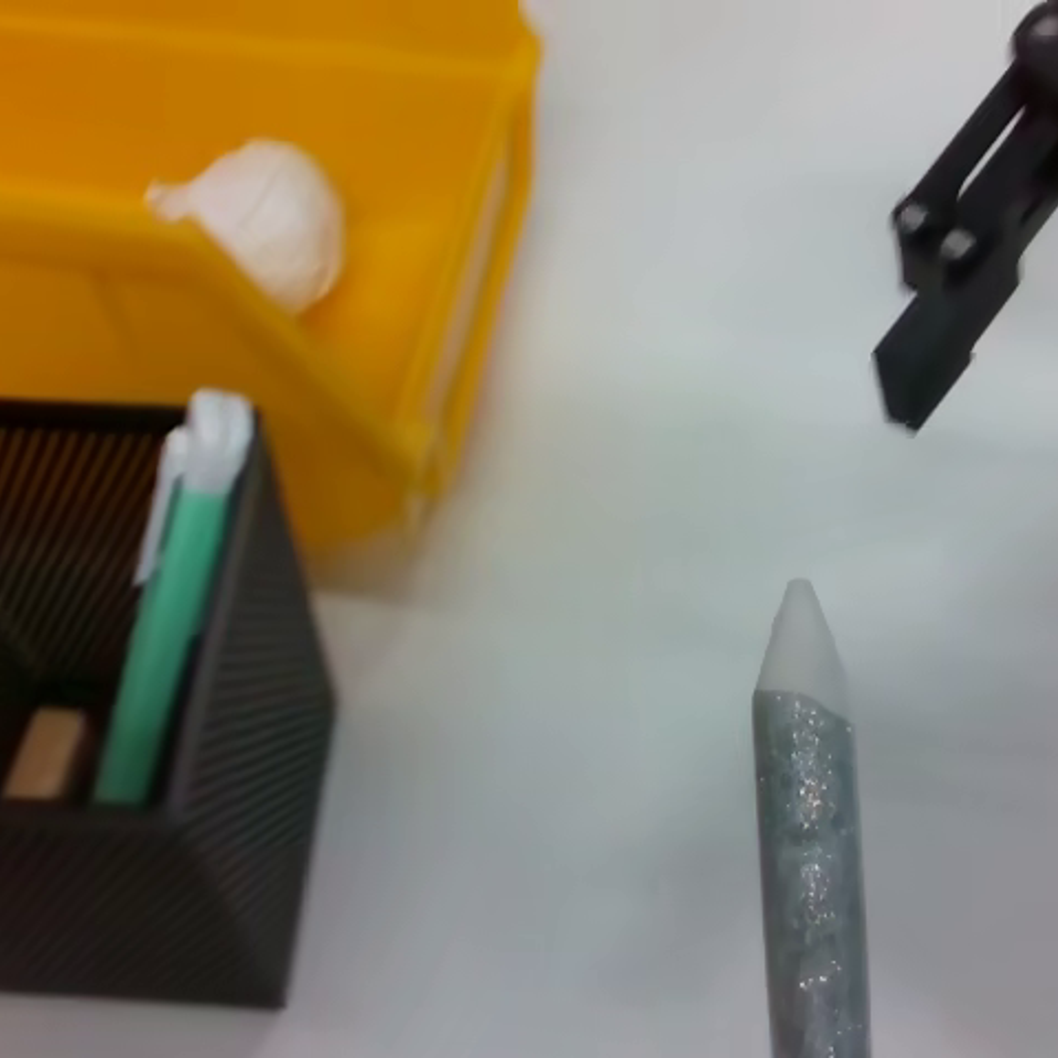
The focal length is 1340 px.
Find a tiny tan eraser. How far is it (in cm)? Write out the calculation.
Location: (49, 750)
Edges: (20, 746), (76, 765)
Size in pixels = sqrt((76 - 20)^2 + (765 - 746)^2) = 59 px
True size ≈ 1.2 cm
Depth = focal length * true size / size in pixels = 1340 * 1.2 / 59 = 27.3 cm
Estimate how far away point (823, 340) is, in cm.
37.9
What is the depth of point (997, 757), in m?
0.31
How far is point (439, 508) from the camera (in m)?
0.35
